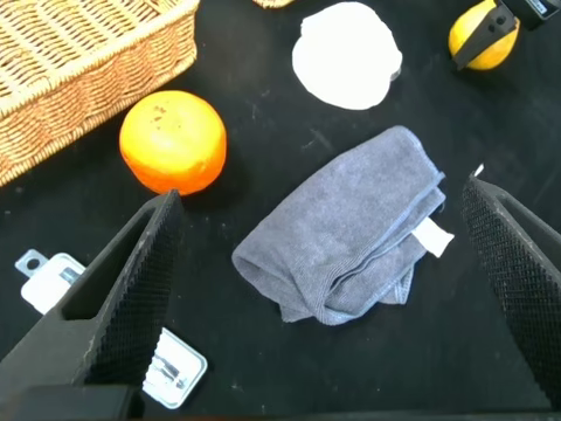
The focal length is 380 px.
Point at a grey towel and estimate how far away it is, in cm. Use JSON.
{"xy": [326, 257], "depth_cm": 26.6}
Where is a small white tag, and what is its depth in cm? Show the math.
Position in the image: (430, 234)
Edge pixels: (417, 226), (445, 247)
Size in the image = sqrt((445 - 417)^2 + (247 - 226)^2) = 35 px
Actual size: about 2.8 cm
Distance from the camera = focal length * actual size / size in the image = 380 * 2.8 / 35 = 30.4 cm
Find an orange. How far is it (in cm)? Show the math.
Position in the image: (173, 132)
Edge pixels: (119, 143), (226, 143)
Size in the image = 226 - 119 = 107 px
Actual size: about 6.8 cm
Distance from the camera = focal length * actual size / size in the image = 380 * 6.8 / 107 = 24.1 cm
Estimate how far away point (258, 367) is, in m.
0.26
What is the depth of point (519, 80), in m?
0.44
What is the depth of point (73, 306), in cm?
7.7
